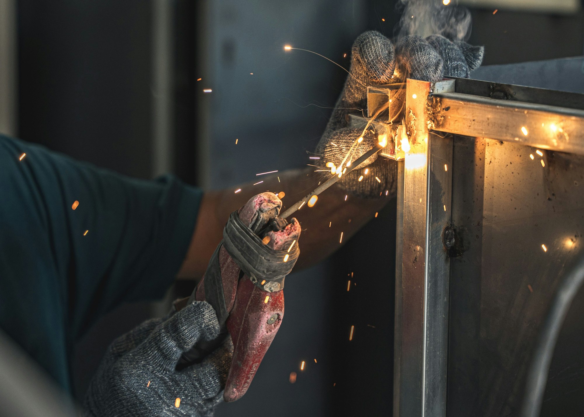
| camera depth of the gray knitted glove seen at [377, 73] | 64.7 cm |
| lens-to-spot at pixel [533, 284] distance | 54.2 cm |
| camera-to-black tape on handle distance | 56.6 cm |
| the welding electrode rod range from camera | 63.4 cm |
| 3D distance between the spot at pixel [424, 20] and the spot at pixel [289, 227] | 32.5 cm |
